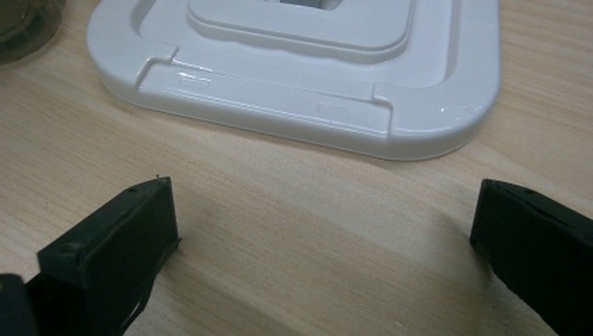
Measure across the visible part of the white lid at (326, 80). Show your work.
Physical size: about 15.0 cm
Endpoints: (104, 80), (499, 80)
Size in the image = 499 - 104 = 395 px
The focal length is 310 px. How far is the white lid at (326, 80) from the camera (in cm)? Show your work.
Depth = focal length * physical size / size in the image = 310 * 15.0 / 395 = 11.8 cm
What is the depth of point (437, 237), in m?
0.10
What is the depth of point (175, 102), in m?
0.11
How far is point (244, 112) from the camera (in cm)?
10.9
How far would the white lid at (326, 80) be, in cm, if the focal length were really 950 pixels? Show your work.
Depth = focal length * physical size / size in the image = 950 * 15.0 / 395 = 36.1 cm
